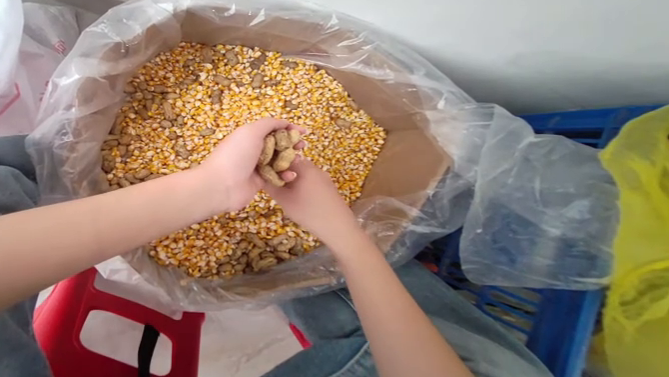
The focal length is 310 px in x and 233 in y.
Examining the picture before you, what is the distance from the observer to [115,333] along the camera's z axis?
59.1 centimetres

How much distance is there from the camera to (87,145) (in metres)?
0.273

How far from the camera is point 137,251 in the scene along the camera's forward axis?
0.343 metres

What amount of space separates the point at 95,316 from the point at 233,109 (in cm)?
63.5

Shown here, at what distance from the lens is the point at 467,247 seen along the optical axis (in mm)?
431

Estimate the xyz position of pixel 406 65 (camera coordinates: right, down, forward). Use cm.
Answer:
(9.0, -20.4, 42.7)

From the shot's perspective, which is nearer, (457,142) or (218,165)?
(218,165)

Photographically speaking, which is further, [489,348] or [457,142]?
[457,142]

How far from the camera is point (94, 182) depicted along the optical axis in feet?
0.979

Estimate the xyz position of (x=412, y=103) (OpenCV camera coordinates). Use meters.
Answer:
(0.101, -0.154, 0.477)

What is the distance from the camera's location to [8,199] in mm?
172

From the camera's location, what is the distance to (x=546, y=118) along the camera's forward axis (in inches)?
21.35

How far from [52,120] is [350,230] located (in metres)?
0.315

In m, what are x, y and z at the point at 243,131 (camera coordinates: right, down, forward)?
(-0.061, -0.053, 0.220)

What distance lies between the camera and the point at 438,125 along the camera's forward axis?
1.523 ft

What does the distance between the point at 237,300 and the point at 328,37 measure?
44.5 centimetres

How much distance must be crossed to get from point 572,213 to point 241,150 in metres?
0.370

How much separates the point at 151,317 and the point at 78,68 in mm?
562

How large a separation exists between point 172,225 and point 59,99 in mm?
233

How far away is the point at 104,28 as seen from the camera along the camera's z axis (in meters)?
0.239
